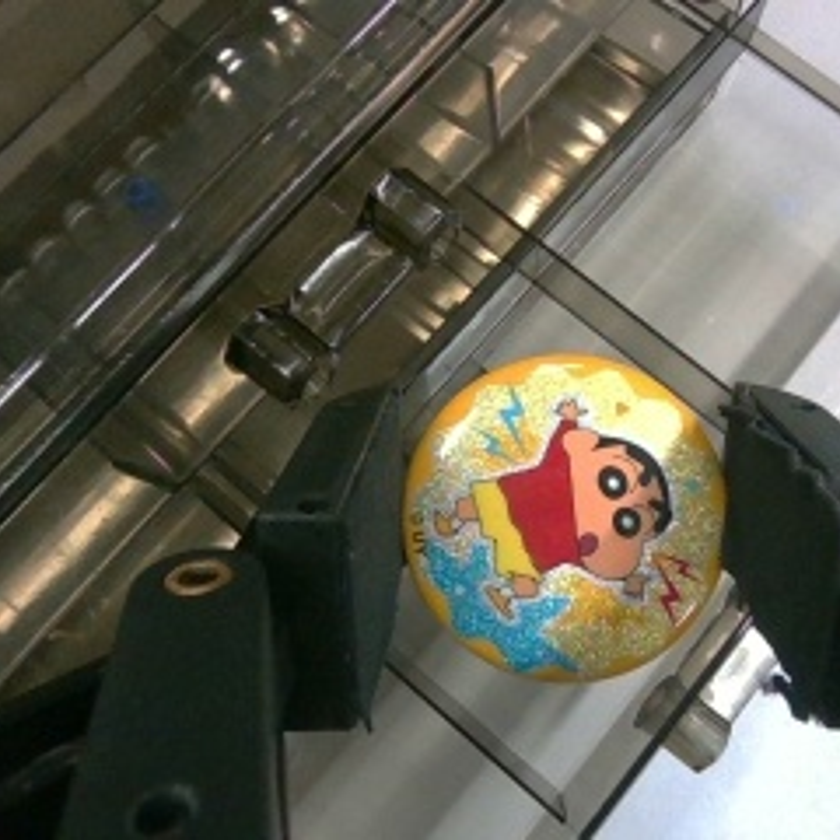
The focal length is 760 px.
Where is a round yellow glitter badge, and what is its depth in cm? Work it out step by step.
Position in the image: (561, 481)
Opposite edges: (565, 355), (565, 677)
Span in the image = 677 − 355 = 322 px
Real span ≈ 3.7 cm
Depth = focal length × real span ÷ span in the image = 760 × 3.7 ÷ 322 = 8.7 cm
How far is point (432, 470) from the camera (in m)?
0.091
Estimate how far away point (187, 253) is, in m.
0.086
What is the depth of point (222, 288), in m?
0.088
